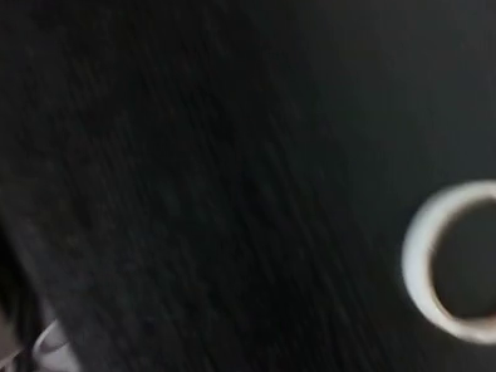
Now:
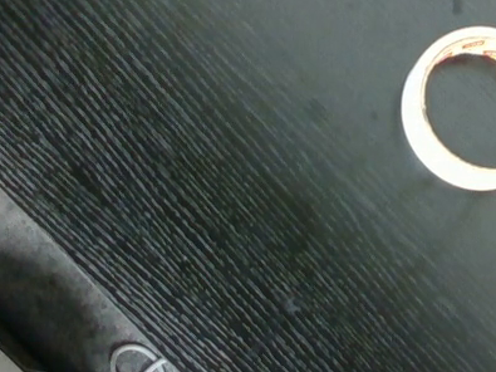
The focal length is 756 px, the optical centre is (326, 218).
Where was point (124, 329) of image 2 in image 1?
hidden
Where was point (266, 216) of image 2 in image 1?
[244, 301]
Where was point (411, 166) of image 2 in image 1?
[396, 292]
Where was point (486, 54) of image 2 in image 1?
out of view
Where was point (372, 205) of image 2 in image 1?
[346, 319]
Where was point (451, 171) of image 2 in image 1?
[431, 315]
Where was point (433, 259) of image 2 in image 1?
out of view
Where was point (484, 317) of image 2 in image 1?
out of view
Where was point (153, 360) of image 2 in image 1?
hidden
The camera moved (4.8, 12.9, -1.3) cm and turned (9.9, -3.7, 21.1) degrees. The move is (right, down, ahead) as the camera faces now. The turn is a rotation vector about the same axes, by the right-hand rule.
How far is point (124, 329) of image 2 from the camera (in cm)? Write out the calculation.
Match in image 1: hidden, so can't triangulate
Depth by eye ≈ 114.3 cm
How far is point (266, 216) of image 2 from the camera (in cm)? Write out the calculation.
Match in image 1: (244, 301)
Lens distortion: small
Without the rotation = (244, 301) rotated by (-9.9, 3.7, -21.1) degrees = (351, 450)
Shift in y = 450 - 216 = 234 px
Pixels from centre = 450 - 218 = 232 px
Depth = (focal length · move down - pixels from centre · move ahead) / shift = (756 · 12.9 - 232 · (-1.3)) / 234 = (9752.4 - (-301.6)) / 234 = 10054 / 234 = 43.0 cm
